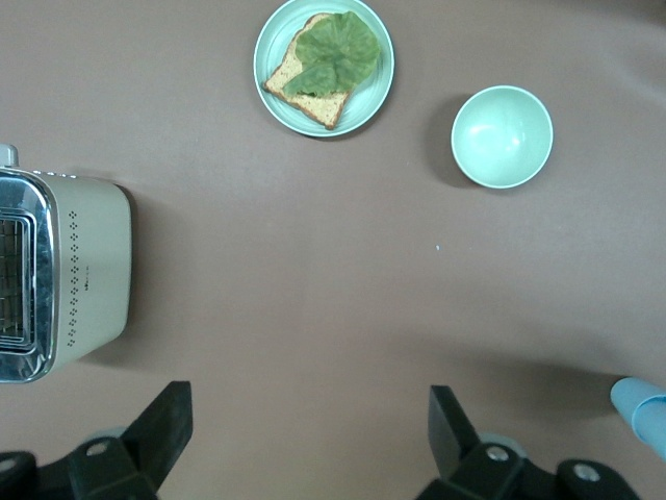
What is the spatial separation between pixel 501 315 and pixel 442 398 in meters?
0.52

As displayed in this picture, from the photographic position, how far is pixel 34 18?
589mm

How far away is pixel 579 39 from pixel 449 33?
183 millimetres

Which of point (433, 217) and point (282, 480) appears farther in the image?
point (282, 480)

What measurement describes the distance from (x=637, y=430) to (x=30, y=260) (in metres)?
0.79

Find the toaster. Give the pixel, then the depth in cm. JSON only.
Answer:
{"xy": [65, 277], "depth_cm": 46.5}

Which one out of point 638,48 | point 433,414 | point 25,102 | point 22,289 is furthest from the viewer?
point 25,102

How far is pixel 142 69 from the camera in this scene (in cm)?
59.2

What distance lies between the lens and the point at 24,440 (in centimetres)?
66.2

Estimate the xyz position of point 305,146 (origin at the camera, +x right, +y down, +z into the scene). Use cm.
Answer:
(-4.6, -15.9, 59.5)

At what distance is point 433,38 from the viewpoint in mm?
572

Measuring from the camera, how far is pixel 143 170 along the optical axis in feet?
1.99

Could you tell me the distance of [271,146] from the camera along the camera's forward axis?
0.60m

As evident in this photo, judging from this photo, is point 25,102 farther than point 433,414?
Yes

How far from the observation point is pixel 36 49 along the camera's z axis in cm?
59.4

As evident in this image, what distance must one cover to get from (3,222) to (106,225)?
110mm

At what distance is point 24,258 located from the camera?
45.1 cm

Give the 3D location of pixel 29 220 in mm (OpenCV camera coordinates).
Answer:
(-341, -38, 444)
